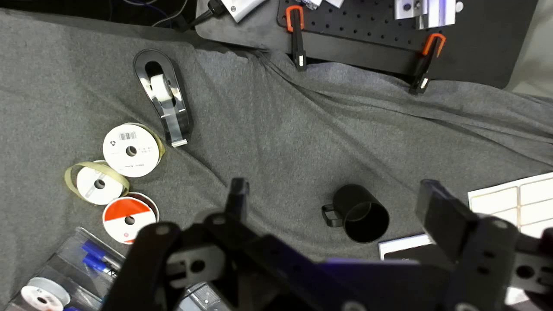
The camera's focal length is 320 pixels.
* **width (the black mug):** 118mm
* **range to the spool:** 589mm
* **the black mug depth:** 580mm
